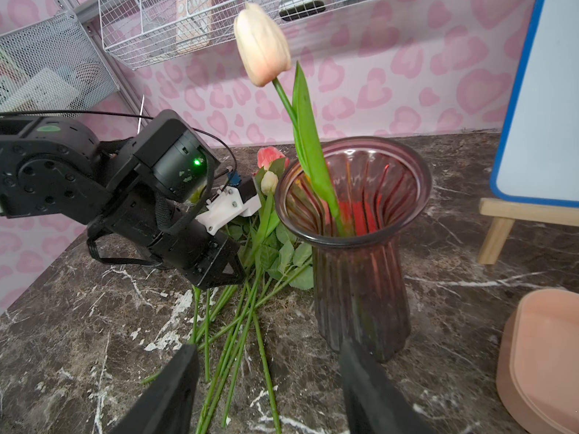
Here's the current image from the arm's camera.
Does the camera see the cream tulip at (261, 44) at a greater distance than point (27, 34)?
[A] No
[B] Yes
[A] No
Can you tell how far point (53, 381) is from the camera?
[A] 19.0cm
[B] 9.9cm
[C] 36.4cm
[C] 36.4cm
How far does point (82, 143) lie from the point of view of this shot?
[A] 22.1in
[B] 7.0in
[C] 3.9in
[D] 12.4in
[B] 7.0in
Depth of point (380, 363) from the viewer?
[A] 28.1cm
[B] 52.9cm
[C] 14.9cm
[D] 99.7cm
[A] 28.1cm
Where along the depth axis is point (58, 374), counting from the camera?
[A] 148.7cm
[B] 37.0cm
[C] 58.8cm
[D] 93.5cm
[B] 37.0cm
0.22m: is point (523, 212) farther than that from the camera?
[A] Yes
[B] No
[A] Yes
